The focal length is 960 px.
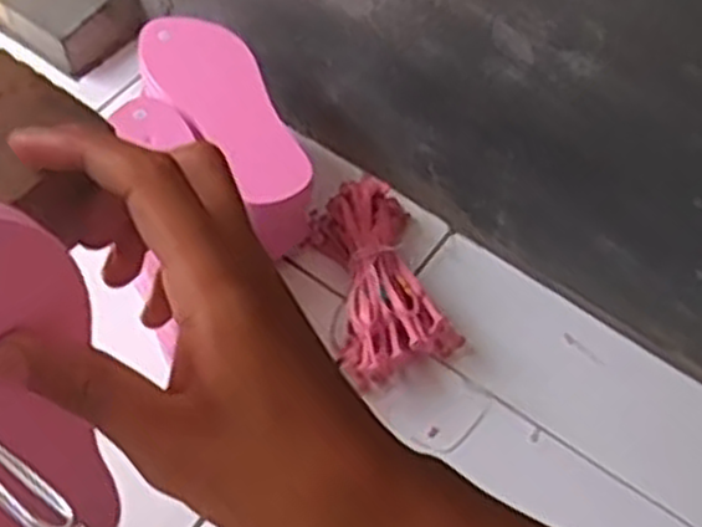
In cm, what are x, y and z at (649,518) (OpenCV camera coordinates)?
(25.3, 21.7, 81.6)

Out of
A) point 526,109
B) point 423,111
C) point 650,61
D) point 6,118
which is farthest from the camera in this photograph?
point 423,111

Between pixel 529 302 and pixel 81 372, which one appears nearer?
pixel 81 372

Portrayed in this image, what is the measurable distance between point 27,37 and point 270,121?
349 mm

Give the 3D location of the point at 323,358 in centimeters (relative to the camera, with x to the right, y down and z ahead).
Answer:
(-0.9, 3.1, 30.8)

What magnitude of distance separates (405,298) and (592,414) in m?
0.198

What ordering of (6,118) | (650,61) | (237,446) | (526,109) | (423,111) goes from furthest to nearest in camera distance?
(423,111) → (526,109) → (650,61) → (6,118) → (237,446)

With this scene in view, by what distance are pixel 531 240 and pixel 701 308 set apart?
167 millimetres

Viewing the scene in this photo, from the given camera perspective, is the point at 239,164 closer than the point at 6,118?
No

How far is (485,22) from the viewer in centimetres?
78.2

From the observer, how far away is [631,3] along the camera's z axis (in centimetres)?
67.9

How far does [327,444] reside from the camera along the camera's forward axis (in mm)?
278

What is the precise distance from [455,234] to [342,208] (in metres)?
0.128

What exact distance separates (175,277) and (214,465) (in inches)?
2.15

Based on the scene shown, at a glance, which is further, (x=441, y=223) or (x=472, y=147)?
(x=441, y=223)

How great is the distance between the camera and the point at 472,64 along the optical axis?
82.2 centimetres

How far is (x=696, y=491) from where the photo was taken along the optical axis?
0.826m

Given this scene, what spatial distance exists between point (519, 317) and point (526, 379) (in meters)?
0.067

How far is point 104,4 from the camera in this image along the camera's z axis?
3.348ft

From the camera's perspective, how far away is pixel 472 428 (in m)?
0.865

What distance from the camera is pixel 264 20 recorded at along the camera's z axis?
963 mm

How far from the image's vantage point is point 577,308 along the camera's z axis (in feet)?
3.041

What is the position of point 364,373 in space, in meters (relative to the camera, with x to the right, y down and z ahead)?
(0.012, 0.097, 0.843)
